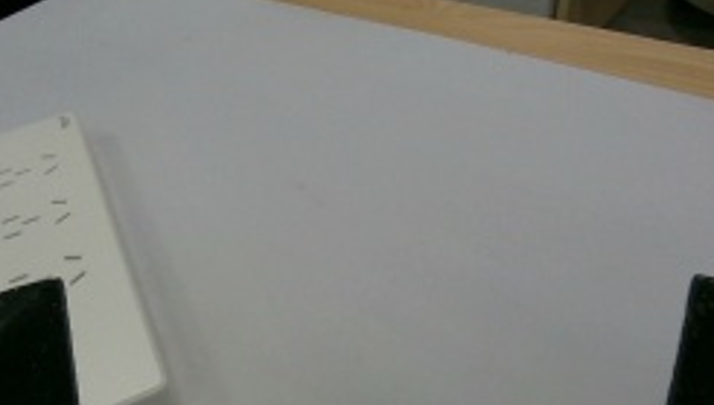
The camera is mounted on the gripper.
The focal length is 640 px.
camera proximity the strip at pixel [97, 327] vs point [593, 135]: the strip at pixel [97, 327]
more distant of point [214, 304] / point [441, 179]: point [441, 179]
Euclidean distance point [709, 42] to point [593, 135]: 1466 mm
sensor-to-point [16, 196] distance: 295 mm
